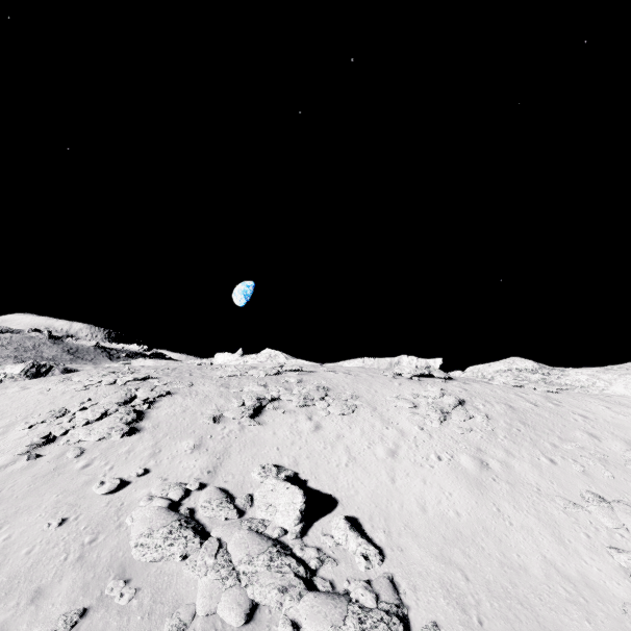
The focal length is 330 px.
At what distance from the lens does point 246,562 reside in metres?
10.8

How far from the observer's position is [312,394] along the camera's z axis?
23581 mm

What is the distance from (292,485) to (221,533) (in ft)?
9.88

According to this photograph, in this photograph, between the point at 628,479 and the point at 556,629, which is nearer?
the point at 556,629

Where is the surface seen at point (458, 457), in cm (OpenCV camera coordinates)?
(761, 764, 1765)

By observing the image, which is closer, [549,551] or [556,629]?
[556,629]

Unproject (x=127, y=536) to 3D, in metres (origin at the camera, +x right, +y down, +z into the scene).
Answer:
(-6.54, 7.78, 11.83)

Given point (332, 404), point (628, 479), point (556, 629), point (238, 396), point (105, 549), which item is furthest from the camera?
point (238, 396)

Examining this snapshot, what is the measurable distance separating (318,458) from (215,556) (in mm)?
6978

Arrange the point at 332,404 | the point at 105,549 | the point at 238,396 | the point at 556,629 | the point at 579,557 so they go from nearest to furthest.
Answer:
the point at 556,629, the point at 105,549, the point at 579,557, the point at 332,404, the point at 238,396

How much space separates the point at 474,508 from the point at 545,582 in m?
3.36

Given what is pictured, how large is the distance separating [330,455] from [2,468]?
15.2 meters

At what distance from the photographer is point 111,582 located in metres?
10.1

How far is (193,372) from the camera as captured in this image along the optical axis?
32555 mm

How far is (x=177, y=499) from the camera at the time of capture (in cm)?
1356

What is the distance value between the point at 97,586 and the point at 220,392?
15.0 metres

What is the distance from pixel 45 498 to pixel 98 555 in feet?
14.6

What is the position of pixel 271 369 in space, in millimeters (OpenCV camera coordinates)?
(-3967, 5007, 30167)

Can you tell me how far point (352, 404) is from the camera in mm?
22512

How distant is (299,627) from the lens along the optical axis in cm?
906

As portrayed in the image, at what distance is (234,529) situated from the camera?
12.1 m

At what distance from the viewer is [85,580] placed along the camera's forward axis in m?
10.2

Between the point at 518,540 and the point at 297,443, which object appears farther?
the point at 297,443
